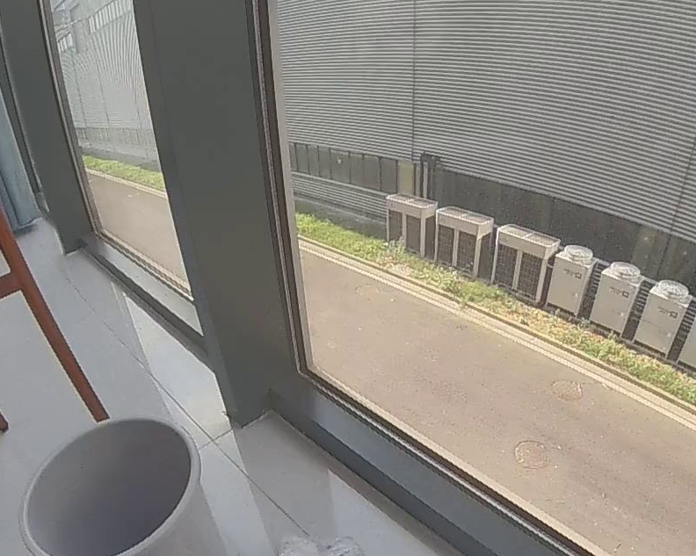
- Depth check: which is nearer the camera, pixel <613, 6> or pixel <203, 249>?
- Pixel <613, 6> is in front.
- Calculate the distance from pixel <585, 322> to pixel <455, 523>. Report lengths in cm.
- It's about 33.8 centimetres.
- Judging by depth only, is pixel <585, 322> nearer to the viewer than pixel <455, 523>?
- yes
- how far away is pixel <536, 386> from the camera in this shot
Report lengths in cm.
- It's roughly 50.8 centimetres from the lens.
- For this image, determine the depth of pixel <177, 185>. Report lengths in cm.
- 65.0 centimetres.
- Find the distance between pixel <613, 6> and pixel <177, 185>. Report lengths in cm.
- About 56.2 centimetres, straight-line.
